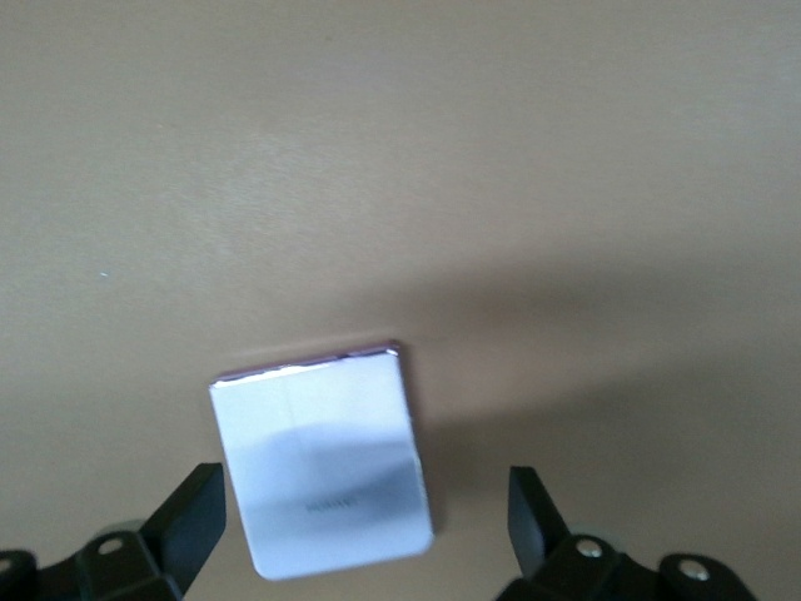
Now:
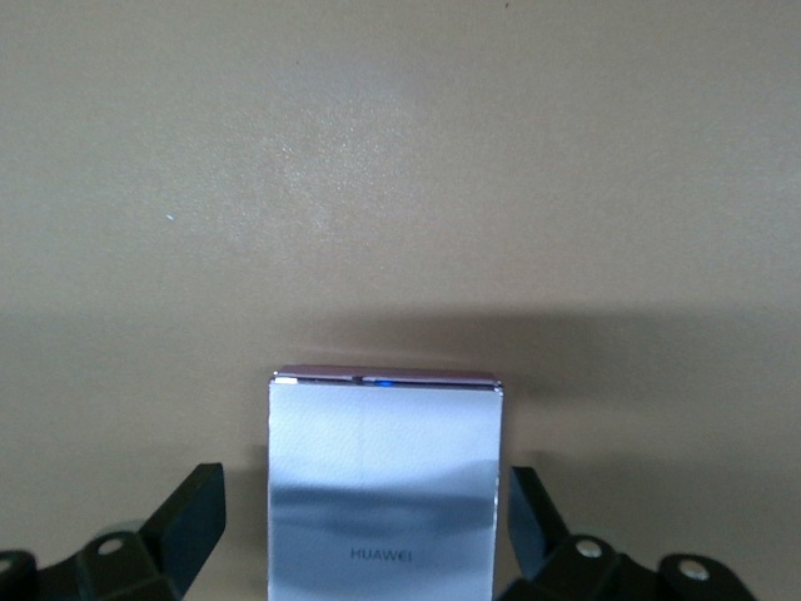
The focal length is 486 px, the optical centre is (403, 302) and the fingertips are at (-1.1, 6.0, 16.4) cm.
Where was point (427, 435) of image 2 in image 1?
[343, 401]
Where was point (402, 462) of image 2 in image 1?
[329, 428]
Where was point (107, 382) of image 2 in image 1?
[87, 420]
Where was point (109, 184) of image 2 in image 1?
[49, 258]
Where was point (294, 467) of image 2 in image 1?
[246, 452]
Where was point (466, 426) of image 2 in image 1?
[372, 387]
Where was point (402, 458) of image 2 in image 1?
[328, 425]
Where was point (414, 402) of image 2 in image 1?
[326, 377]
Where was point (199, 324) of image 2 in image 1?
[150, 355]
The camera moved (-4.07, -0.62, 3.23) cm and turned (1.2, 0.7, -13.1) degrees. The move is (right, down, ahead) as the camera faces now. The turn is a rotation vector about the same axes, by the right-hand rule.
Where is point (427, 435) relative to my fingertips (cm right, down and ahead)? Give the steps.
Same point in image 1: (343, 401)
Lens distortion: small
Corrected for the turn = (343, 401) rotated by (-1.2, -0.7, 13.1) degrees = (315, 395)
Parallax in x = 315 - 427 = -112 px
Pixels from centre = 315 - 403 = -88 px
Depth = (focal length × move right - pixels from centre × move ahead) / parallax = (486 × (-4.07) - (-88) × 3.23) / (-112) = (-1978.02 - (-284.24)) / (-112) = -1693.78 / (-112) = 15.1 cm
Right of the camera = (x - centre x) × depth / focal length = (427 - 403) × 15.1 / 486 = 0.7 cm
Down from the camera = (y - centre y) × depth / focal length = (435 - 302) × 15.1 / 486 = 4.1 cm
Offset = (right, down, depth) - fingertips = (0.7, 4.1, 15.1) - (-1.1, 6.0, 16.4) = (1.8, -1.9, -1.3) cm
Between the fingers? no
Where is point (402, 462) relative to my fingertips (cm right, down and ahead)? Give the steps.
Same point in image 1: (329, 428)
Lens distortion: small
Corrected for the turn = (329, 428) rotated by (-1.2, -0.7, 13.1) degrees = (295, 418)
Parallax in x = 295 - 402 = -107 px
Pixels from centre = 295 - 403 = -108 px
Depth = (focal length × move right - pixels from centre × move ahead) / parallax = (486 × (-4.07) - (-108) × 3.23) / (-107) = (-1978.02 - (-348.84)) / (-107) = -1629.18 / (-107) = 15.2 cm
Right of the camera = (x - centre x) × depth / focal length = (402 - 403) × 15.2 / 486 = 0.0 cm
Down from the camera = (y - centre y) × depth / focal length = (462 - 302) × 15.2 / 486 = 5.0 cm
Offset = (right, down, depth) - fingertips = (0.0, 5.0, 15.2) - (-1.1, 6.0, 16.4) = (1.1, -1.0, -1.2) cm
Between the fingers? maybe
